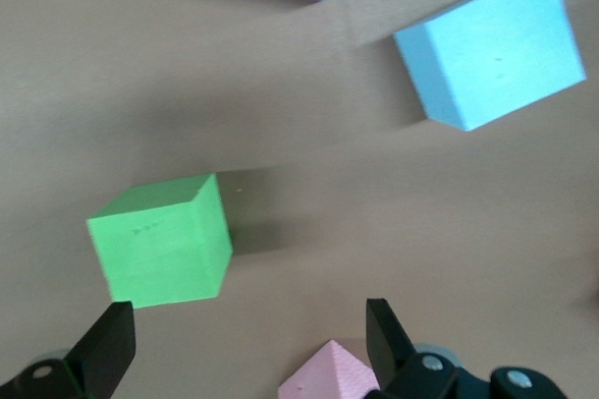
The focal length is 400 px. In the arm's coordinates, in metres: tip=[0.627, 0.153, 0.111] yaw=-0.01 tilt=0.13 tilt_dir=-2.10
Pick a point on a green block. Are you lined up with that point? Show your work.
Green block: at (162, 242)
Going straight down, the gripper lands at: (269, 211)
Offset right in the image ≈ -0.057 m
Offset up in the image ≈ 0.000 m
Image right, in the arm's axes = (cos(yaw), sin(yaw)) = (cos(-0.01), sin(-0.01)) = (1.000, -0.010)
Image up, in the arm's axes = (-sin(yaw), cos(yaw)) = (0.010, 1.000)
Move = offset right × image right + offset up × image up = -0.057 × (1.000, -0.010) + 0.000 × (0.010, 1.000) = (-0.057, 0.001) m
New position = tip + move = (0.627, 0.153) + (-0.057, 0.001) = (0.570, 0.154) m
Length of the move = √((-0.057)² + 0.001²) = 0.057 m
Lined up (within 0.02 m)? 0.057 ≥ 0.02, so no
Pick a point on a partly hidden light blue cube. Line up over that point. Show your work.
Partly hidden light blue cube: at (490, 55)
Going straight down, the gripper lands at: (269, 211)
Offset right in the image ≈ 0.115 m
Offset up in the image ≈ 0.102 m
Image right, in the arm's axes = (cos(yaw), sin(yaw)) = (cos(-0.01), sin(-0.01)) = (1.000, -0.010)
Image up, in the arm's axes = (-sin(yaw), cos(yaw)) = (0.010, 1.000)
Move = offset right × image right + offset up × image up = 0.115 × (1.000, -0.010) + 0.102 × (0.010, 1.000) = (0.116, 0.101) m
New position = tip + move = (0.627, 0.153) + (0.116, 0.101) = (0.743, 0.254) m
Length of the move = √(0.116² + 0.101²) = 0.154 m
Lined up before moving (within 0.02 m)? 0.154 ≥ 0.02, so no
